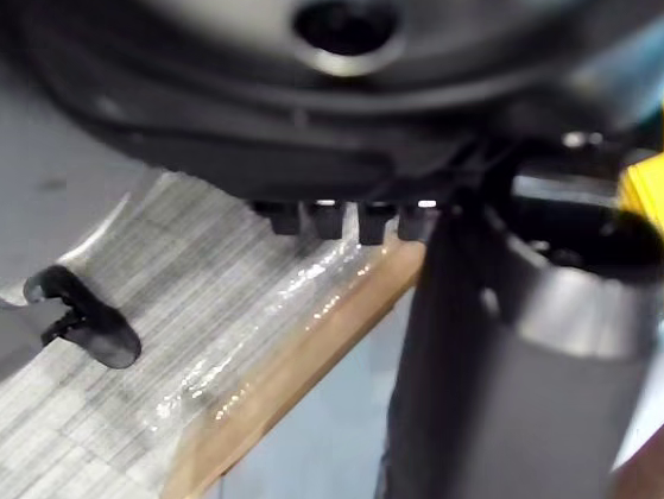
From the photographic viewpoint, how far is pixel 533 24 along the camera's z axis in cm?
4.2

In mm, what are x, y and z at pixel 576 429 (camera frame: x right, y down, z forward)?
(35, 25, 47)

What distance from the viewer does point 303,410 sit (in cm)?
42.8

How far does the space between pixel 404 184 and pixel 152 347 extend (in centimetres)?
69.8

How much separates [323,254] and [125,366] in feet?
1.294

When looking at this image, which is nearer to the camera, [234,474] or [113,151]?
[113,151]

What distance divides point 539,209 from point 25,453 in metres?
0.907

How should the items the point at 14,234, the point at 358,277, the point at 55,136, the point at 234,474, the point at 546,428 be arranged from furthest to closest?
1. the point at 358,277
2. the point at 234,474
3. the point at 14,234
4. the point at 55,136
5. the point at 546,428

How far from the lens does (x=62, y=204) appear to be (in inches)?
5.54

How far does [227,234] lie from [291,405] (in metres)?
0.314

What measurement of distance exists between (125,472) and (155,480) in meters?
0.058

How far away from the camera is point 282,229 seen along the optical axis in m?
0.121

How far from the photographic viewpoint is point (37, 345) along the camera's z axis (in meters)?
0.466

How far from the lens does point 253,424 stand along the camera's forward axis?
19.45 inches

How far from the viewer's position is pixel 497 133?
0.163 ft

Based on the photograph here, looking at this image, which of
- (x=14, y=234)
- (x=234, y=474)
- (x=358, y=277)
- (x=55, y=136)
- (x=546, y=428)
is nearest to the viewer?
(x=546, y=428)

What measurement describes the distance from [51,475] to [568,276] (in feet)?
3.032

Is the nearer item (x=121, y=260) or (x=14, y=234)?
(x=14, y=234)

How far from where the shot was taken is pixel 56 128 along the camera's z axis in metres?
0.104

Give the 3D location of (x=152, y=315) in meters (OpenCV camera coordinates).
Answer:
(-0.313, 0.117, 0.634)

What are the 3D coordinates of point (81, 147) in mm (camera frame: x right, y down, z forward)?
(-78, -31, 118)

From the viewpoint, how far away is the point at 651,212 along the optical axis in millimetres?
531

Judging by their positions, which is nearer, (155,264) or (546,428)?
(546,428)
